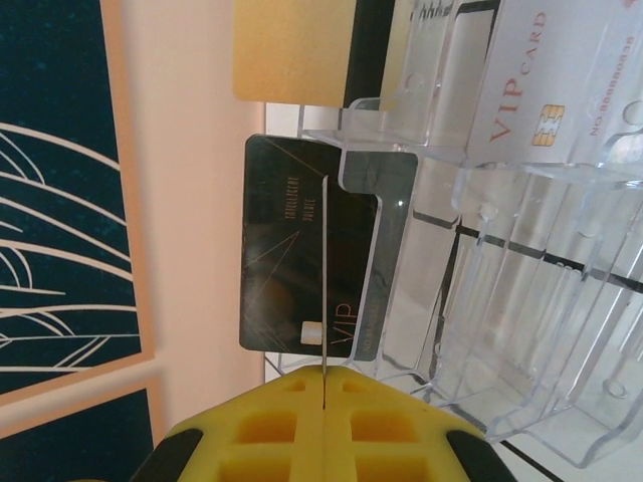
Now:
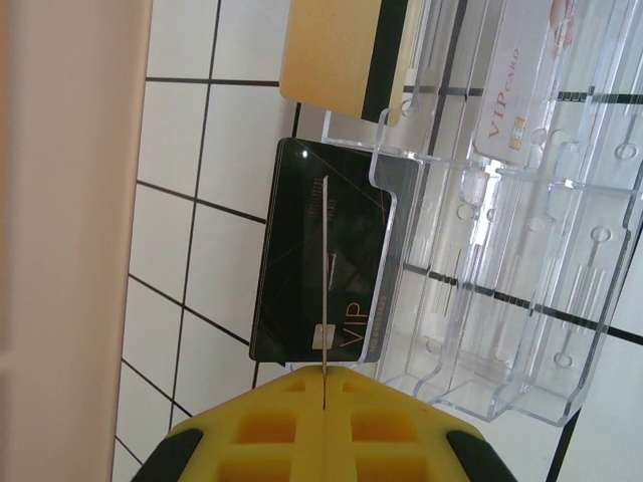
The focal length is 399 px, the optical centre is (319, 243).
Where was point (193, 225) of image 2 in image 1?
hidden
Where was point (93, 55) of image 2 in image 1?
[208, 23]
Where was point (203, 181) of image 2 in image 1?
hidden
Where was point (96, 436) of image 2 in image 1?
hidden
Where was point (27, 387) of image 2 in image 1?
[181, 382]
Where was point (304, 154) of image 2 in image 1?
moved
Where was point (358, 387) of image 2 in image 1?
on the gripper
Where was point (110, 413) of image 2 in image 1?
hidden
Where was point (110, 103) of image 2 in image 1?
[230, 78]
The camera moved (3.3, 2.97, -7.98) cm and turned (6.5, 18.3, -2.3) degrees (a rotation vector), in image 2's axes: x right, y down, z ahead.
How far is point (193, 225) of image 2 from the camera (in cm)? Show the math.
Same point in image 1: hidden, so can't triangulate
Depth ≈ 35.0 cm
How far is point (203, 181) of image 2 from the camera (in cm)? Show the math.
Same point in image 1: hidden, so can't triangulate
Depth ≈ 33.8 cm
